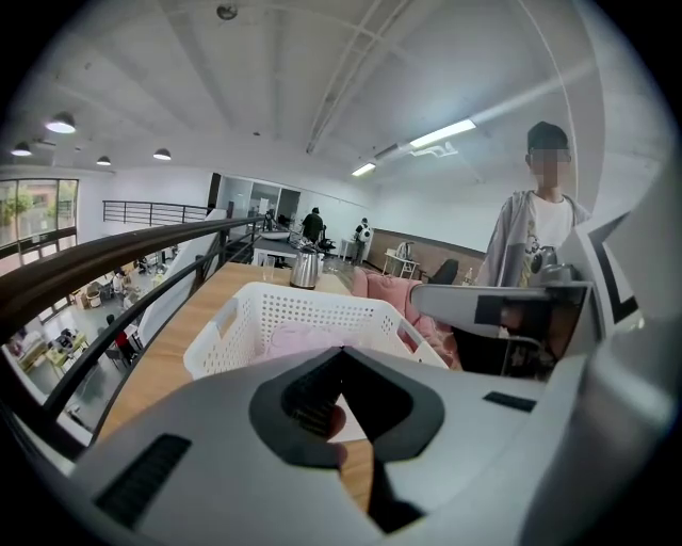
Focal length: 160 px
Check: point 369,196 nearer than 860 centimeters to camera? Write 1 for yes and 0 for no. 1
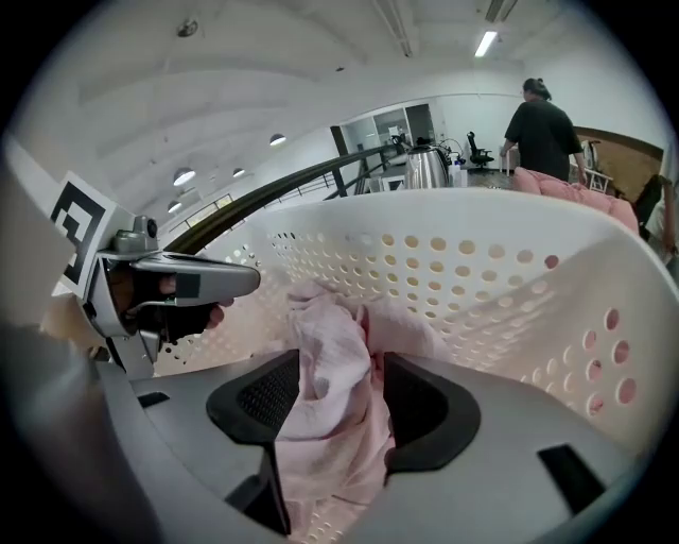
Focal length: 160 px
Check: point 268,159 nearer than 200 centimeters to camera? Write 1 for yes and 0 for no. 0
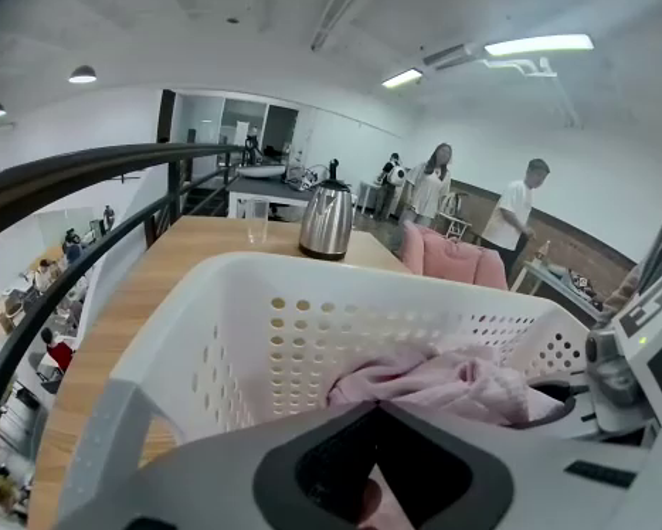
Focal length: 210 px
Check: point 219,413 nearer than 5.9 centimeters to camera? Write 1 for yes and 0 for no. 0
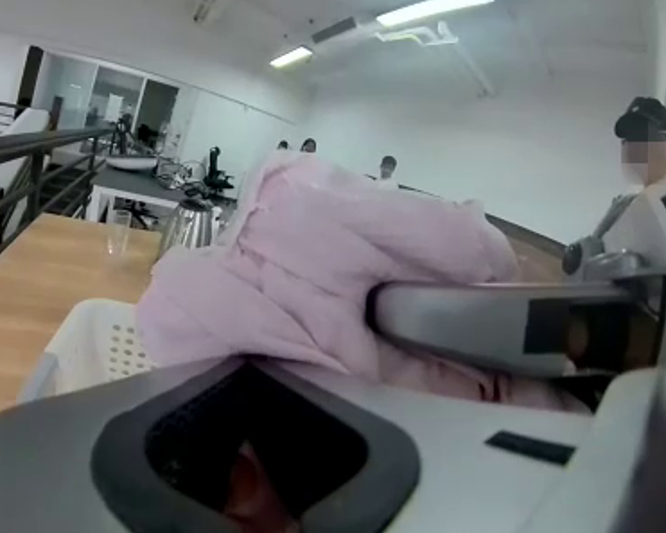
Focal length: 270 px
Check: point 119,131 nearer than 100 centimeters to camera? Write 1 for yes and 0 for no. 0
